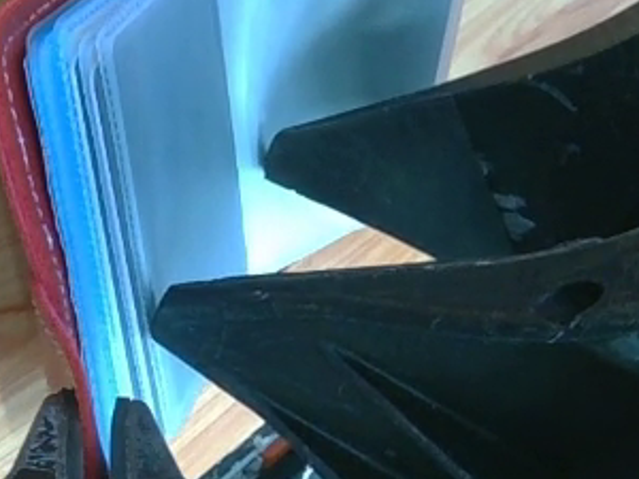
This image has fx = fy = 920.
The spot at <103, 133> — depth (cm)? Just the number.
16.1
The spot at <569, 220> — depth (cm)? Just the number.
22.1
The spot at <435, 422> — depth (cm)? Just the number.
16.3
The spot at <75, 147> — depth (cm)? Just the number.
15.4
